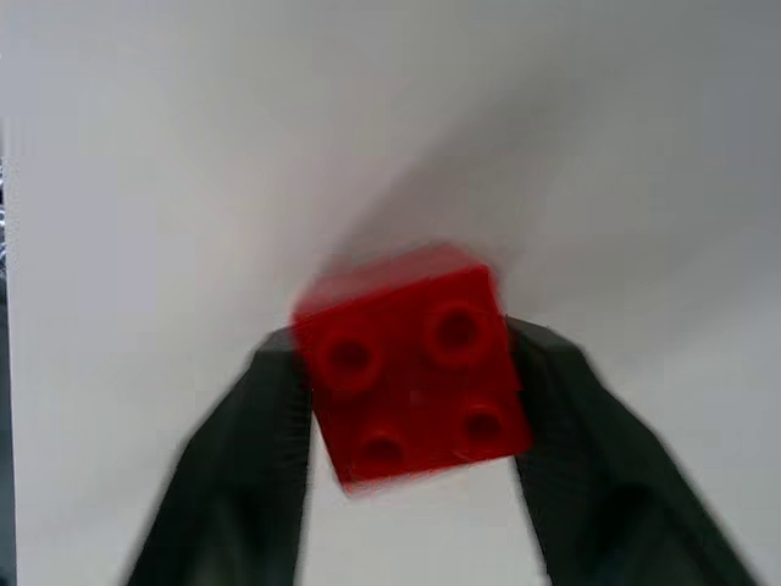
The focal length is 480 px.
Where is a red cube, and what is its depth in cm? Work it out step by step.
Position in the image: (403, 335)
Edges: (313, 391), (507, 341)
Size in the image = √((507 − 313)² + (391 − 341)²) = 200 px
Physical size ≈ 3.3 cm
Distance = focal length × physical size ÷ size in the image = 480 × 3.3 ÷ 200 = 7.9 cm
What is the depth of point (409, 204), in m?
0.103
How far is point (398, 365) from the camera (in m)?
0.077
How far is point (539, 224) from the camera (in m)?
0.102
